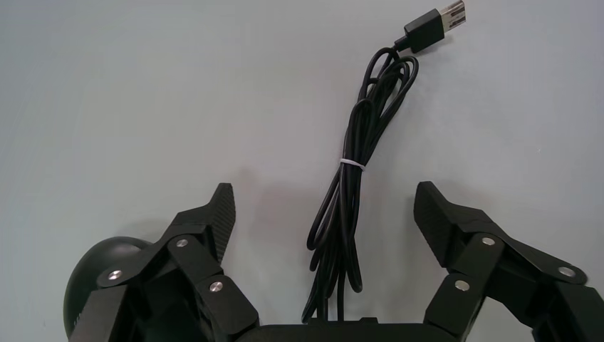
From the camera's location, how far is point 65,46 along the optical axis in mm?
214

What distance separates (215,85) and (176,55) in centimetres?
3.5

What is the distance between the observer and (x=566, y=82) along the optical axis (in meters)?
0.156

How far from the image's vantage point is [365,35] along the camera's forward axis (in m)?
0.178

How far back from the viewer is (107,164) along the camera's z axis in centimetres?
19.4

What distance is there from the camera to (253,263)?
0.554 feet

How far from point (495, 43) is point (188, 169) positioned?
0.185 metres

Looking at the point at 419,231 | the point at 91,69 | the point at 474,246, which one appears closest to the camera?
the point at 474,246

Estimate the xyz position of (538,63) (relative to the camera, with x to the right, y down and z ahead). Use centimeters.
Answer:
(12.3, -5.8, 16.0)

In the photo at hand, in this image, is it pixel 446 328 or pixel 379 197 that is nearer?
pixel 446 328

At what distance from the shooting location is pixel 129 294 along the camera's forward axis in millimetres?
91

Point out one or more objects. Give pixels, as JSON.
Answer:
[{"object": "round black mouse", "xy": [83, 276]}, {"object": "thin black tied USB cord", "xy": [357, 178]}]

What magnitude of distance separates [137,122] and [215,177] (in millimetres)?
66

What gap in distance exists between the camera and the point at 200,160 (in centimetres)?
18.3

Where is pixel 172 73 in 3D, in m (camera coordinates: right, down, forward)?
(-0.083, -0.065, 0.196)

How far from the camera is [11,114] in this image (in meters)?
0.213

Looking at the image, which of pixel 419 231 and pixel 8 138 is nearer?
pixel 419 231

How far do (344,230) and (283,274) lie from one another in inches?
1.76
